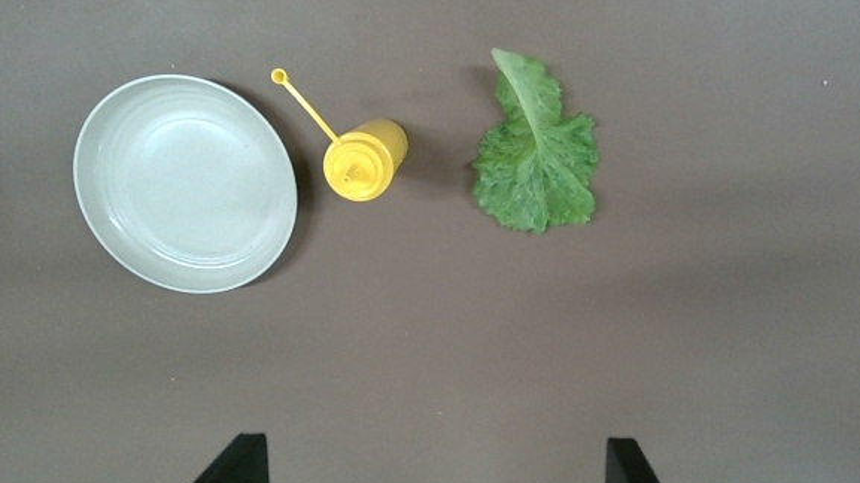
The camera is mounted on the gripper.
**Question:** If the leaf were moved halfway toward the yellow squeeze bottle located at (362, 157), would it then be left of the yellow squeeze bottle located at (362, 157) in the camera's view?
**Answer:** no

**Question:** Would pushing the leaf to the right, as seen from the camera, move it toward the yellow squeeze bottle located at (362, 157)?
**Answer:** no

